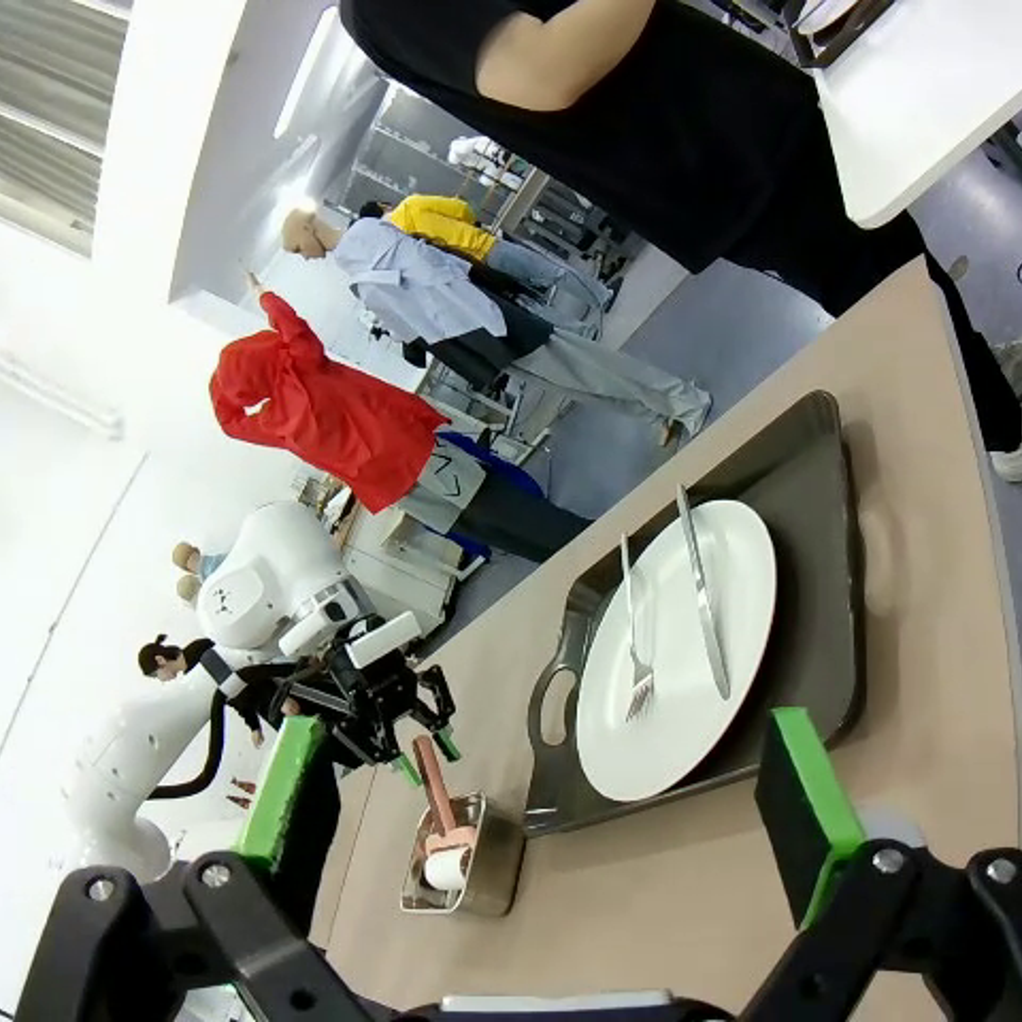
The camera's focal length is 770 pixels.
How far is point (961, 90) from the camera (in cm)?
62.8
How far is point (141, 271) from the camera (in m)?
3.869
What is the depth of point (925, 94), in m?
0.687
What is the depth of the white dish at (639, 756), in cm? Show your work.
True span ≈ 25.3 cm
Opposite edges: (604, 795), (748, 508)
Span in pixels = √((748 − 604)² + (795 − 508)²) = 321 px
Distance from the camera = focal length × true span / span in pixels = 770 × 25.3 / 321 = 60.7 cm
